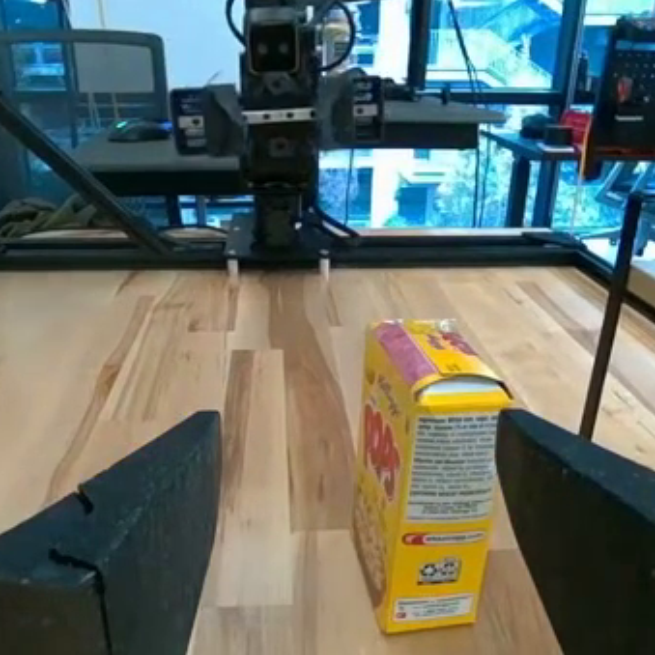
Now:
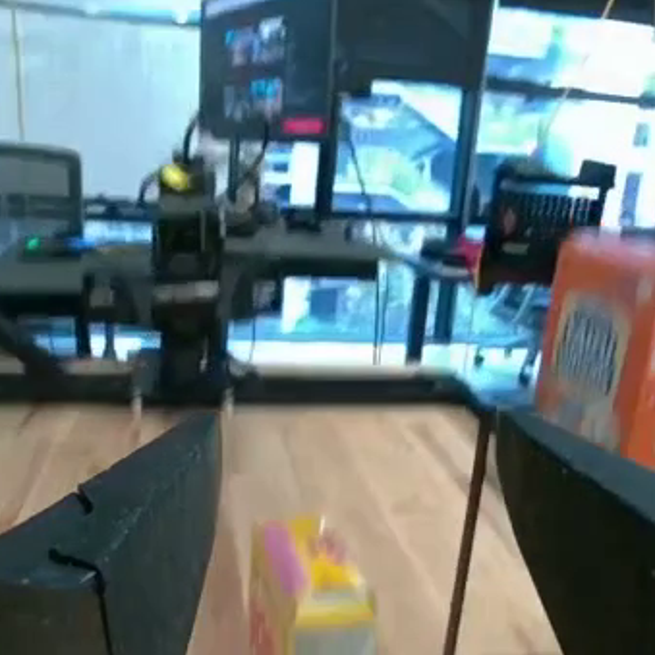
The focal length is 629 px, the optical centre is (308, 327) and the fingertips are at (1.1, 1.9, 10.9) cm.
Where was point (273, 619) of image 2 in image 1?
[391, 413]
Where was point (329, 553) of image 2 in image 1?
[453, 348]
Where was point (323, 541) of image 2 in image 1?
[445, 338]
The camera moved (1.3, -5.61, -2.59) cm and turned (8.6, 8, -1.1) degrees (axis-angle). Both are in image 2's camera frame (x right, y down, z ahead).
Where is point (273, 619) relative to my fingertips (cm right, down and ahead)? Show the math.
In image 1: (391, 413)
Lens distortion: small
Corrected for the turn = (391, 413) rotated by (-8.6, -8, 1.1) degrees = (301, 512)
Disparity in y = 512 - 619 = -107 px
Pixels from centre = 512 - 327 = 185 px
Depth = (focal length · move down - pixels from centre · move ahead) / disparity = (629 · (-5.61) - 185 · (-2.59)) / (-107) = (-3528.69 - (-479.15)) / (-107) = -3049.54 / (-107) = 28.5 cm
Right of the camera = (x - centre x) · depth / focal length = (273 - 308) · 28.5 / 629 = -1.6 cm
Down from the camera = (y - centre y) · depth / focal length = (619 - 327) · 28.5 / 629 = 13.2 cm
Offset = (right, down, depth) - fingertips = (-1.6, 13.2, 28.5) - (1.1, 1.9, 10.9) = (-2.7, 11.3, 17.6) cm
Is that point where the fingertips would close? no
